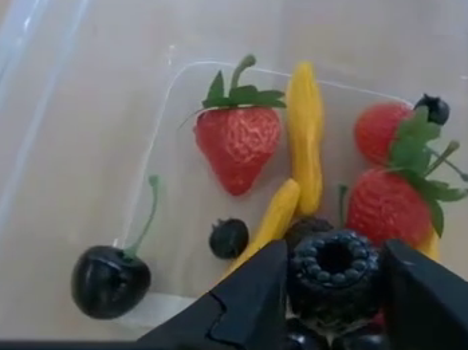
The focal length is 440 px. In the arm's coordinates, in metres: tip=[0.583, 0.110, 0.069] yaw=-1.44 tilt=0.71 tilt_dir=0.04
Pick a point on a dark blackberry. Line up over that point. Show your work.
Dark blackberry: pixel (335, 271)
Spot straight below the gripper: (336, 260)
Offset right in the image ≈ -0.002 m
Offset up in the image ≈ -0.004 m
Image right, in the arm's axes = (cos(yaw), sin(yaw)) = (cos(-1.44), sin(-1.44)) = (0.130, -0.991)
Image up, in the arm's axes = (-sin(yaw), cos(yaw)) = (0.991, 0.130)
Move = offset right × image right + offset up × image up = -0.002 × (0.130, -0.991) + (-0.004) × (0.991, 0.130) = (-0.004, 0.001) m
Goal = tip + move = (0.583, 0.110) + (-0.004, 0.001) = (0.579, 0.111) m
Distance to move = √((-0.004)² + 0.001²) = 0.004 m
Lined up before moving (within 0.02 m)? 0.004 < 0.02, so yes
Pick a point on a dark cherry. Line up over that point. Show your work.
Dark cherry: pixel (110, 279)
Spot straight below the gripper: (336, 260)
Offset right in the image ≈ -0.068 m
Offset up in the image ≈ 0.001 m
Image right, in the arm's axes = (cos(yaw), sin(yaw)) = (cos(-1.44), sin(-1.44)) = (0.130, -0.991)
Image up, in the arm's axes = (-sin(yaw), cos(yaw)) = (0.991, 0.130)
Move = offset right × image right + offset up × image up = -0.068 × (0.130, -0.991) + 0.001 × (0.991, 0.130) = (-0.008, 0.068) m
Goal = tip + move = (0.583, 0.110) + (-0.008, 0.068) = (0.575, 0.178) m
Distance to move = √((-0.008)² + 0.068²) = 0.068 m
Lined up before moving (within 0.02 m)? 0.068 ≥ 0.02, so no
